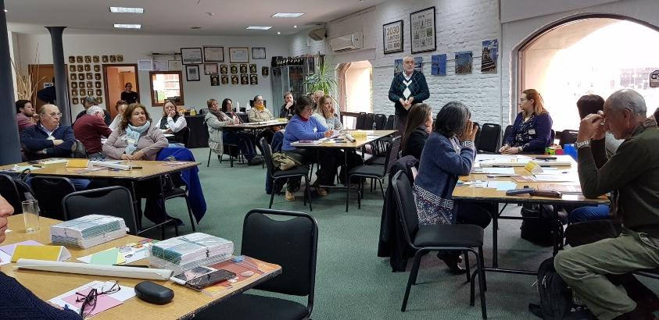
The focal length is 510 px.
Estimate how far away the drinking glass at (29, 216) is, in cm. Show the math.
Endpoints: (29, 199), (32, 232)
Physical size ≈ 16.9 cm
Apparent size = sqrt((32 - 29)^2 + (232 - 199)^2) = 33 px
Distance = focal length * physical size / apparent size = 510 * 16.9 / 33 = 261.2 cm
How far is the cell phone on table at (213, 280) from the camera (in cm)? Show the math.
Endpoints: (188, 287), (232, 272)
Physical size ≈ 16.8 cm
Apparent size = sqrt((232 - 188)^2 + (287 - 272)^2) = 46 px
Distance = focal length * physical size / apparent size = 510 * 16.8 / 46 = 186.3 cm
